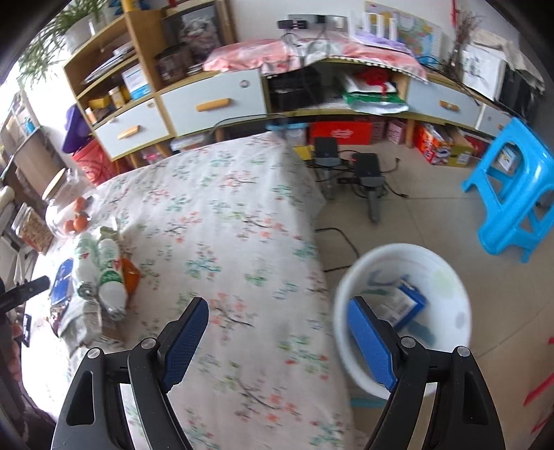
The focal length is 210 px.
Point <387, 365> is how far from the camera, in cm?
About 6.2 cm from the camera.
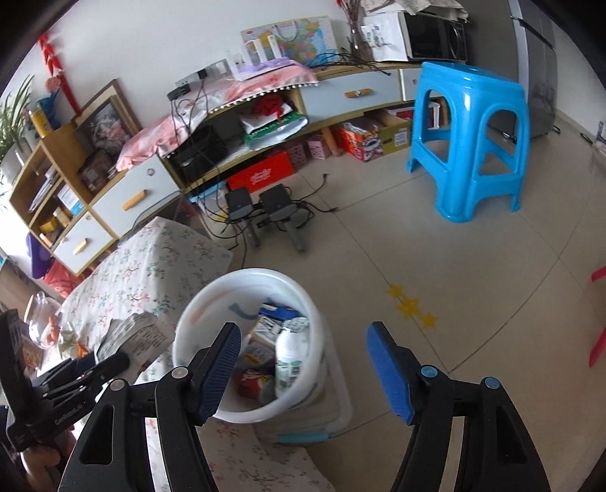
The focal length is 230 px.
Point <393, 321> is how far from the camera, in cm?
About 51.0 cm from the camera.
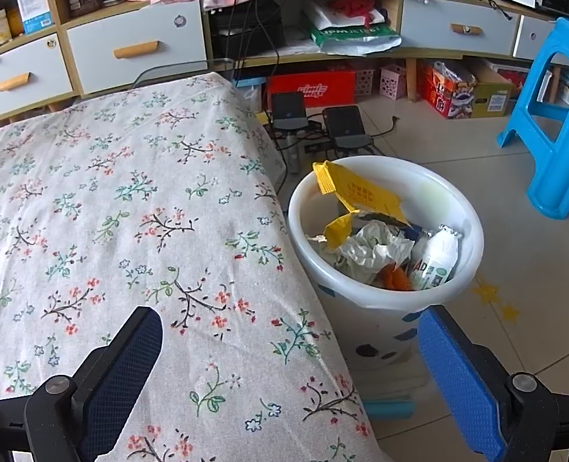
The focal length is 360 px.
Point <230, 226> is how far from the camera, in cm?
About 30.2 cm from the camera.
